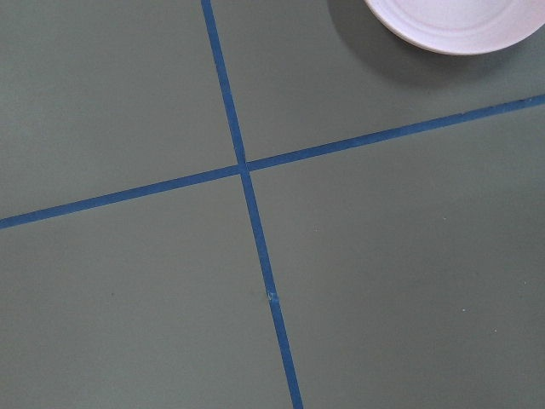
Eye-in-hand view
What's the camera depth reading for the surface at (282, 278) in m? Digits only.
0.406

Tell me the distance from the viewpoint to the surface at (370, 80). Answer in m. Digits only.
0.412

So how far away from us is the surface at (461, 166) in this picture in m? Digits only.
0.408

What's the distance to the surface at (30, 242) from the camera position in m? Digits only.
0.411

So how far away from us is the surface at (219, 371) in this picture in m? Digits only.
0.404

What's the camera's distance to the surface at (247, 105) in m? Digits only.
0.414

